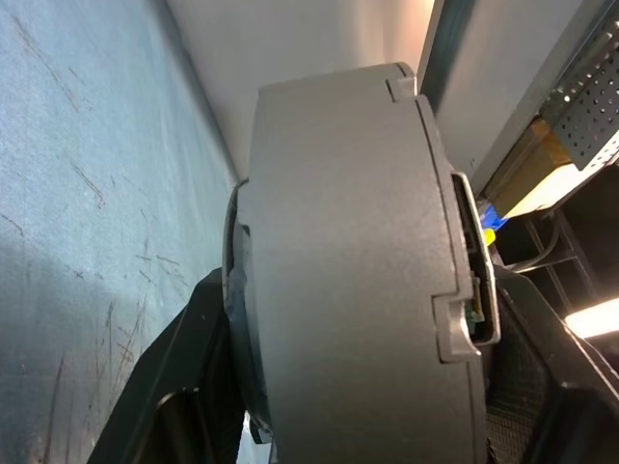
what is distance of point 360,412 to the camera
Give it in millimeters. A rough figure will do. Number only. 61
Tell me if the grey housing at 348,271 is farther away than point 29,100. nope
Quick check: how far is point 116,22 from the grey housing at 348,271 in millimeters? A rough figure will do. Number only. 324
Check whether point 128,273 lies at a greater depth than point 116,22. nope
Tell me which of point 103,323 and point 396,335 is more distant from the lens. point 103,323
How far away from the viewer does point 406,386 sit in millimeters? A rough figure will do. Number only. 60
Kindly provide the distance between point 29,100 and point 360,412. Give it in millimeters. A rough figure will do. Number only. 176
